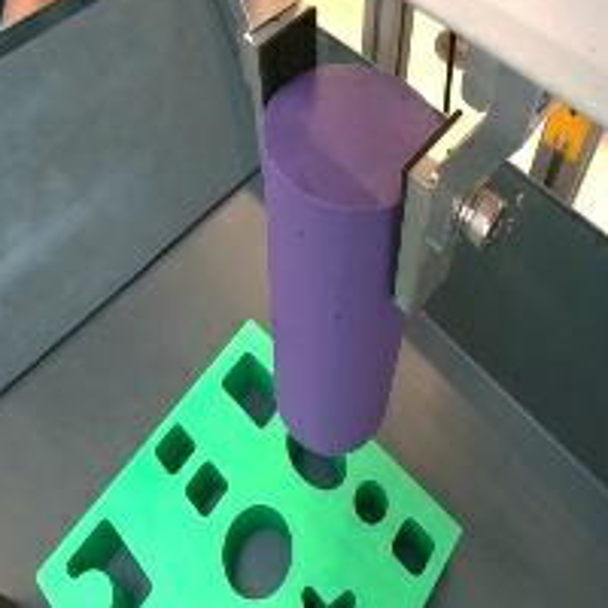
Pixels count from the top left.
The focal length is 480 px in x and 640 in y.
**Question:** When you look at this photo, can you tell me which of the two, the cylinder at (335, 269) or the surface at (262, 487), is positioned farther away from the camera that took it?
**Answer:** the surface at (262, 487)

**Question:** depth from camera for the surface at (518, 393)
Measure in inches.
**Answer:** ~17.3 in

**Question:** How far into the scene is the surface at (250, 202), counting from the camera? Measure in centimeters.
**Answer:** ~57.9 cm

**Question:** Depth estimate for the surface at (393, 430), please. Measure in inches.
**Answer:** ~17.3 in

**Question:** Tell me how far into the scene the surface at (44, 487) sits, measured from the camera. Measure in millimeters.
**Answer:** ~426 mm

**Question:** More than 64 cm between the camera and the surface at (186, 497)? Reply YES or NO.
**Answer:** NO

